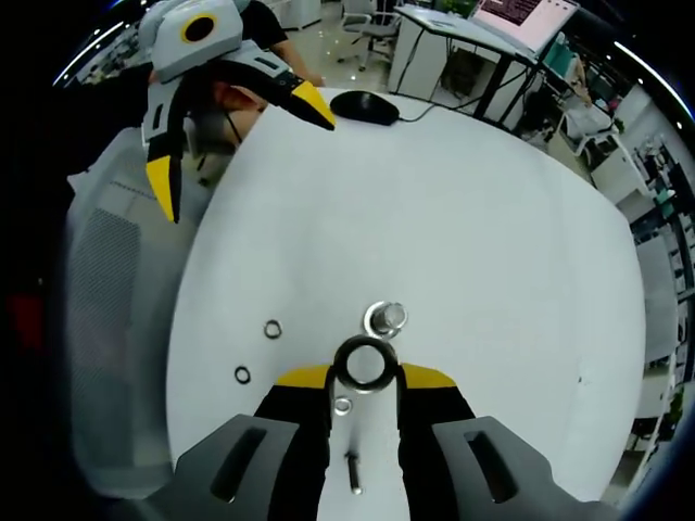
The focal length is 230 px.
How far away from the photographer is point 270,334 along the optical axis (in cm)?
20.5

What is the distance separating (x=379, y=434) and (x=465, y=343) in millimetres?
129

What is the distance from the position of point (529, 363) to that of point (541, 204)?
264 millimetres

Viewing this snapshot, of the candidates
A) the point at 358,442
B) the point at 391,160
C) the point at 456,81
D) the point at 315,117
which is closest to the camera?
the point at 315,117

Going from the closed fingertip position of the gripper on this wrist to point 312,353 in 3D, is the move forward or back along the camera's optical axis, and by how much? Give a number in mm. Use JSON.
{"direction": "forward", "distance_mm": 78}

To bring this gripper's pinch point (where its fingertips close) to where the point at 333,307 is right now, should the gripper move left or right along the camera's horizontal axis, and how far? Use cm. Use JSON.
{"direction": "left", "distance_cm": 2.5}

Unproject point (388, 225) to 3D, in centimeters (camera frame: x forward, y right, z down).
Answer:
(25.2, 3.6, -4.5)

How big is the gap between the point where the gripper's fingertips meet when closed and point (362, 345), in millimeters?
15

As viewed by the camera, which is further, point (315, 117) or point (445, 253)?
point (445, 253)

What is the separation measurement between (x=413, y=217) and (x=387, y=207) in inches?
1.27

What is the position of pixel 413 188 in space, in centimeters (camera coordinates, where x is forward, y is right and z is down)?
(27.2, 7.2, -9.7)

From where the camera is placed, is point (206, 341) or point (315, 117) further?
point (206, 341)

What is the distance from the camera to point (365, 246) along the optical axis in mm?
241

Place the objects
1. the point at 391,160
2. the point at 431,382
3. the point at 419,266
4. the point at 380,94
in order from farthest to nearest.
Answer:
the point at 380,94
the point at 391,160
the point at 419,266
the point at 431,382

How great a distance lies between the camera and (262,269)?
0.225m

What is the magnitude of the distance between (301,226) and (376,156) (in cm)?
14.1

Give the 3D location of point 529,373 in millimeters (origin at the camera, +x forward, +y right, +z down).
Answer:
(206, 219, 137)

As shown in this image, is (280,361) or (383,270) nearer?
(280,361)

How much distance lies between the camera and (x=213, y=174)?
102.2 cm

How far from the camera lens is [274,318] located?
21.1 cm

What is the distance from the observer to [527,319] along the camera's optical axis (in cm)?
22.8

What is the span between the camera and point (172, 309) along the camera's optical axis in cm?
21.3

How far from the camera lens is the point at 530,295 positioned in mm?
239

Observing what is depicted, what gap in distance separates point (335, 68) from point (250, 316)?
8.217 feet

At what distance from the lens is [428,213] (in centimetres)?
26.2

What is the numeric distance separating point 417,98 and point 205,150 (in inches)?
60.02

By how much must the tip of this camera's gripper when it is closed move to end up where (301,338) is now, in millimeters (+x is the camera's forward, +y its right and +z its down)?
(82, -56, 7)
